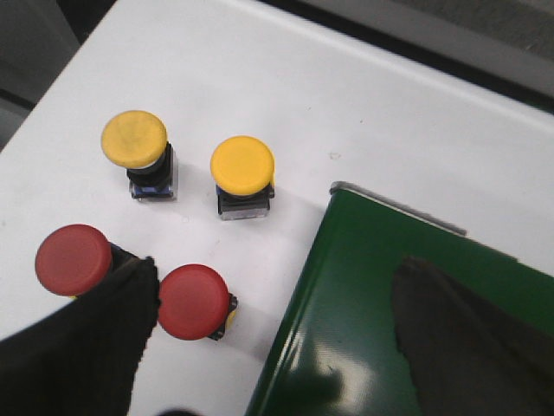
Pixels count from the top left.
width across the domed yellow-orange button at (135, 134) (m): 0.037
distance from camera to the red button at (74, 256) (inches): 8.8
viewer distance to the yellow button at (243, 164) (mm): 250
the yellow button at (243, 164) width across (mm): 37
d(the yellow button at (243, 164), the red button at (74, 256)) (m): 0.103
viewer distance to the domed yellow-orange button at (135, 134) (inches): 9.9
